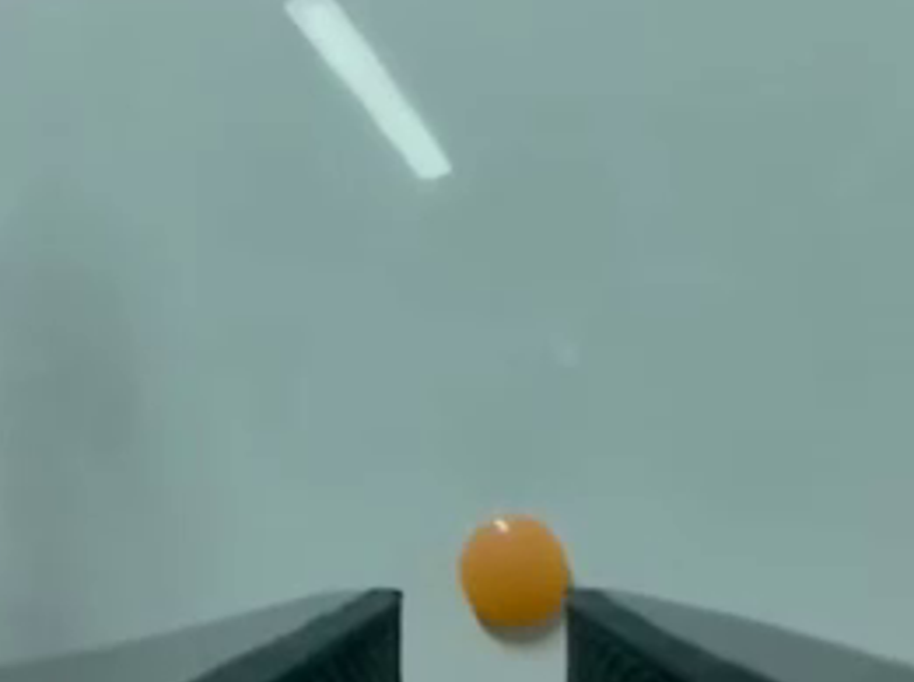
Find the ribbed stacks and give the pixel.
This photo doesn't show any ribbed stacks.
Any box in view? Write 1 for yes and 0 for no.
0
